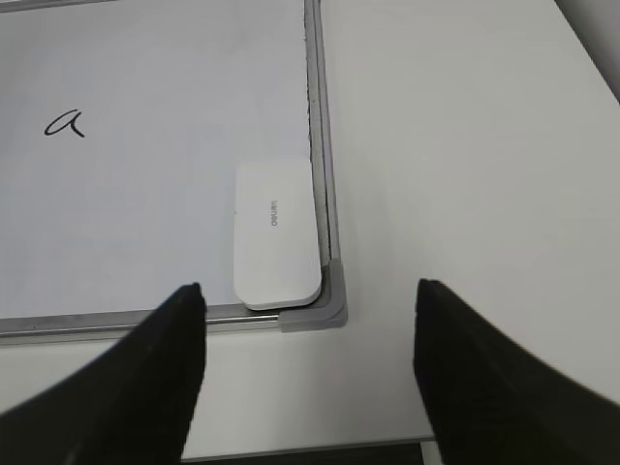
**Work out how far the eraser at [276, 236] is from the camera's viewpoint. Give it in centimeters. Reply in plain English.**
Roughly 34.8 centimeters from the viewpoint.

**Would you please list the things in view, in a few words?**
Whiteboard, white block, pale surface, gripper fingers

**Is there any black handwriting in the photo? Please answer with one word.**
Yes

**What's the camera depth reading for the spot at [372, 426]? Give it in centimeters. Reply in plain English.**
Its depth is about 29.5 centimeters.

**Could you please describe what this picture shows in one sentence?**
A grey-framed whiteboard with a small black handwritten mark and a white rounded block on it lies on a pale surface, with two dark, blurry gripper fingers at the bottom of the view.

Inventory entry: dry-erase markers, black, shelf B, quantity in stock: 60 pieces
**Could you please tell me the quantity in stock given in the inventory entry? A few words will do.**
60 pieces

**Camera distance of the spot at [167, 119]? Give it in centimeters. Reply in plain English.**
45.9 centimeters from the camera.

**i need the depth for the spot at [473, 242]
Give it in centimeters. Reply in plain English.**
Approximately 36.2 centimeters.

